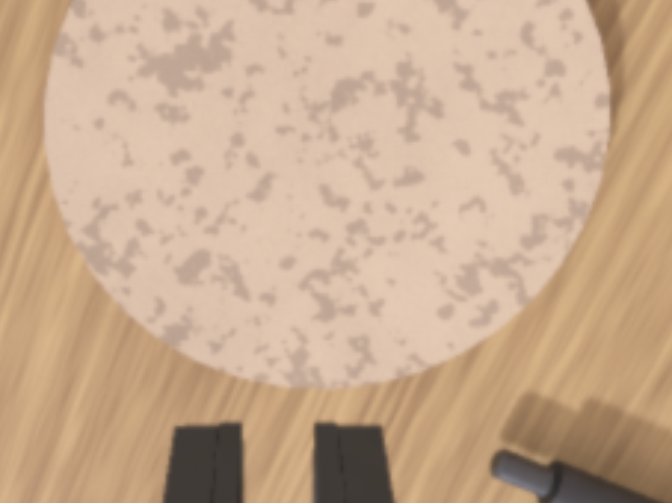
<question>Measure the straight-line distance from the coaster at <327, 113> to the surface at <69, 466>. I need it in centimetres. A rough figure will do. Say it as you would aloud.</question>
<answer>eight centimetres</answer>
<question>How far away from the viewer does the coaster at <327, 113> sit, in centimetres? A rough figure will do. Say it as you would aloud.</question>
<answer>nineteen centimetres</answer>
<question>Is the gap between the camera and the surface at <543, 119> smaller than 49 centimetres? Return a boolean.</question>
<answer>true</answer>
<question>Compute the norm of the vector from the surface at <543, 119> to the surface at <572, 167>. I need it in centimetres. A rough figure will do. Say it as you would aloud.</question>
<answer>one centimetre</answer>
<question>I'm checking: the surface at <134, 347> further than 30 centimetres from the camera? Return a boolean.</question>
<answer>false</answer>
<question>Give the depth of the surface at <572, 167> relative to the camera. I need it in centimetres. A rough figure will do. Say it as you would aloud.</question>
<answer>twenty centimetres</answer>
